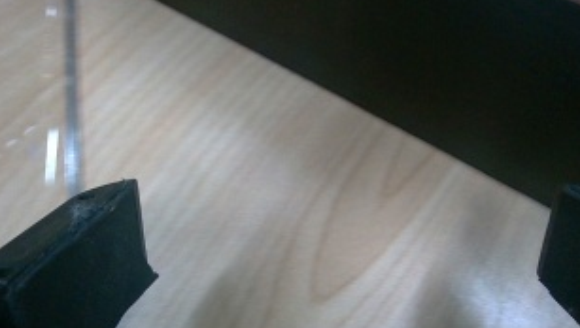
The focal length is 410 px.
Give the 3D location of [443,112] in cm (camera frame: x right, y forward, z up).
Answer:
(4.5, 12.0, 1.5)

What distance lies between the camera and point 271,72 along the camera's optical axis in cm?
15.3

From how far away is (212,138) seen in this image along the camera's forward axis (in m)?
0.14

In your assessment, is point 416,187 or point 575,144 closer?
point 575,144

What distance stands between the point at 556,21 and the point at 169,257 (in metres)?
0.11

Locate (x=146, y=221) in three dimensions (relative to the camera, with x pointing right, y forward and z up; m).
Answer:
(-0.044, 0.126, -0.018)

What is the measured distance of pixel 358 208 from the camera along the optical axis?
0.412 feet

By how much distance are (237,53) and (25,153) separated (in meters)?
0.08

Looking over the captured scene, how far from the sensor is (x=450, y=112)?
11.8 cm

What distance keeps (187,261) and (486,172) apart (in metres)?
0.10

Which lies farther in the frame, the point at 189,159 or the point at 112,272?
the point at 189,159

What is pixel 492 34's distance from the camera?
0.09 m

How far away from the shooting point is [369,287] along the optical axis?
11.4 cm

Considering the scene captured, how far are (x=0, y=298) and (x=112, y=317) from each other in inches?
0.94

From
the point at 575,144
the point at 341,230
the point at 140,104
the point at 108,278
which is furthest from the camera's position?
the point at 140,104

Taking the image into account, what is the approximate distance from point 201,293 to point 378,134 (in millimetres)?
75

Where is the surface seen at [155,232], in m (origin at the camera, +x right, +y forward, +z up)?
(-0.040, 0.124, -0.021)

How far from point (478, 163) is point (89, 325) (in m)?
0.11

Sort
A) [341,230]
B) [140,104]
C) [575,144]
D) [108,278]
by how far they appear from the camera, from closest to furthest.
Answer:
[108,278] < [575,144] < [341,230] < [140,104]

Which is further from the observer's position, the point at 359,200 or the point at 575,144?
the point at 359,200

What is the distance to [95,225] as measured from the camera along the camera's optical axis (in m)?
0.07

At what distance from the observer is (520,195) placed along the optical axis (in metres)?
0.12

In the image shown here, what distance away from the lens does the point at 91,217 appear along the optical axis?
0.231 feet
